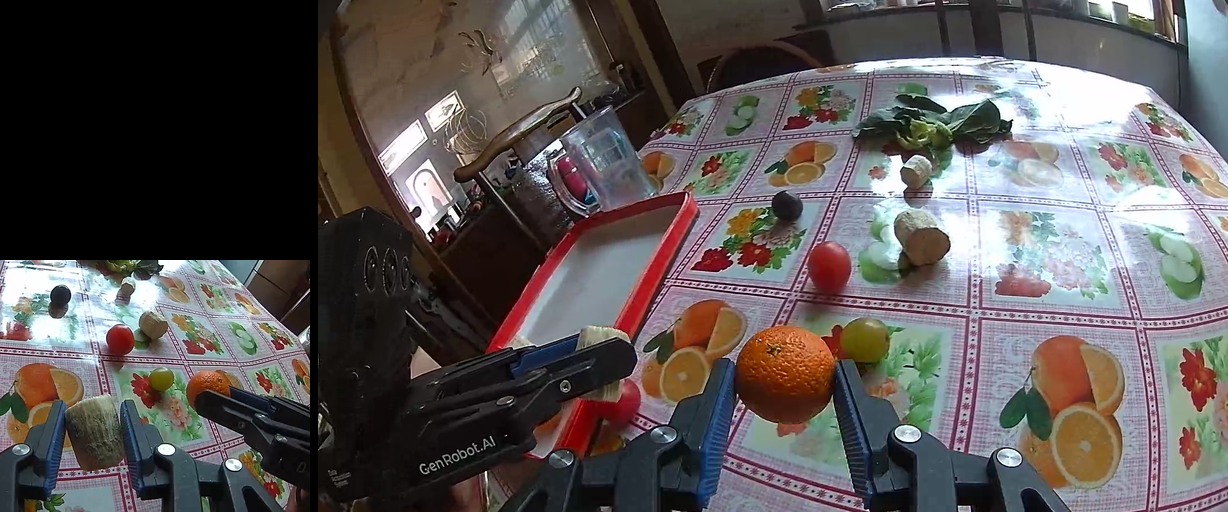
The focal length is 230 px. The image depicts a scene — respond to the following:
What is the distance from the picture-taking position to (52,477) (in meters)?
0.07

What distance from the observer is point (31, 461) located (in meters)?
0.07

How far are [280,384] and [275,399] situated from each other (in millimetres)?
248

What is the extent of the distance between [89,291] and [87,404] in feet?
0.83

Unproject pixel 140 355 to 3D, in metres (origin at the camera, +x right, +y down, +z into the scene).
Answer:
(-0.018, -0.036, 0.273)

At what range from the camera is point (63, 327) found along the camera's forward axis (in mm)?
241

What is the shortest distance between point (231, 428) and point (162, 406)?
109 millimetres

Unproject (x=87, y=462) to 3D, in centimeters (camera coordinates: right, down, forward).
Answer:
(-3.1, 3.8, 10.4)

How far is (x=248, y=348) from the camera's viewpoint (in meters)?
0.42

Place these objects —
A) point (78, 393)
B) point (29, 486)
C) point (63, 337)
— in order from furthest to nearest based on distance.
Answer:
point (63, 337), point (78, 393), point (29, 486)

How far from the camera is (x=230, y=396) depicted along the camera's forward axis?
18.6cm

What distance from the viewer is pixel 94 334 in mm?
259

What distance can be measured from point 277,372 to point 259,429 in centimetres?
33.4

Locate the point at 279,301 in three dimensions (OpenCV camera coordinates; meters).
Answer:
(1.018, -0.578, 1.510)

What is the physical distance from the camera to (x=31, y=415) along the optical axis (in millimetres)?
168

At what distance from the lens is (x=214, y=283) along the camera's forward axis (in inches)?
20.56

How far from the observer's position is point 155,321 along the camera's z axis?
0.28 m

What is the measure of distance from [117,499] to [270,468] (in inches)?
4.61

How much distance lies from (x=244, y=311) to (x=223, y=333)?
0.15m

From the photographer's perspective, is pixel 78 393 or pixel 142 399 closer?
pixel 78 393

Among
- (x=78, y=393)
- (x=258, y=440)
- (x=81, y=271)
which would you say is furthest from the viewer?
(x=81, y=271)

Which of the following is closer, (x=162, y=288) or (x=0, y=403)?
(x=0, y=403)

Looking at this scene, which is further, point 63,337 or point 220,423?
point 63,337
